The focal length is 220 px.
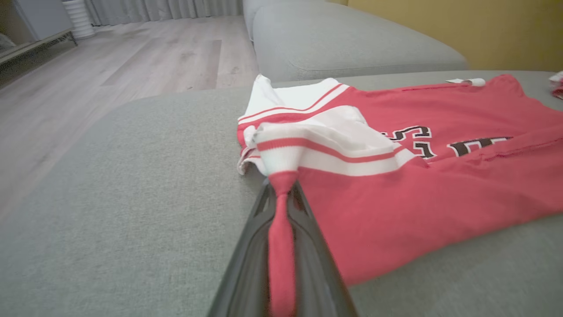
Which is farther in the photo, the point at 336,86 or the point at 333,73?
the point at 333,73

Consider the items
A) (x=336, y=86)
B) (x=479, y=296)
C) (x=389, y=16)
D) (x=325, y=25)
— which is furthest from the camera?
(x=389, y=16)

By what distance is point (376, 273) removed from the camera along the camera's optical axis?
0.13 meters

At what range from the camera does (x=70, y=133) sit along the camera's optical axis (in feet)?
3.04

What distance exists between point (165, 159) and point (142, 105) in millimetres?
173

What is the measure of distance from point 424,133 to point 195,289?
254 millimetres

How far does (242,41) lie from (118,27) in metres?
1.91

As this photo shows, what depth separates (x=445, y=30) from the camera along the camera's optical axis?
0.70 meters

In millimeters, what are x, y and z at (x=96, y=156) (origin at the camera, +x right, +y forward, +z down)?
(-216, 245, -13)

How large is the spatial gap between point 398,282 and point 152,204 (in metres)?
0.20

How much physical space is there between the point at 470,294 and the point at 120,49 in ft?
8.51

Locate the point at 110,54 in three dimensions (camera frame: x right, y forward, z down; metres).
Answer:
(-1.462, 1.766, -0.965)

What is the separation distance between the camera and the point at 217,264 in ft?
0.48

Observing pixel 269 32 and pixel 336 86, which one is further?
pixel 269 32

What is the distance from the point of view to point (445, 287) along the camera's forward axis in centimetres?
13.4

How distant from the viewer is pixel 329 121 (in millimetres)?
202

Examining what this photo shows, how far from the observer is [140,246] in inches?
6.23

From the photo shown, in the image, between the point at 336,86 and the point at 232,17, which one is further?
the point at 232,17

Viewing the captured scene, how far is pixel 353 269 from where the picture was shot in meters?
0.12

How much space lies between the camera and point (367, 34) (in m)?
0.64

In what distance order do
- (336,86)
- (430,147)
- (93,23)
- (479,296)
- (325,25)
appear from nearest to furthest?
(479,296)
(430,147)
(336,86)
(325,25)
(93,23)

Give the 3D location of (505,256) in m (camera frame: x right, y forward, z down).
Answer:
(0.161, 0.145, 0.064)

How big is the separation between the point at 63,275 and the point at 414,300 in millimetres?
242
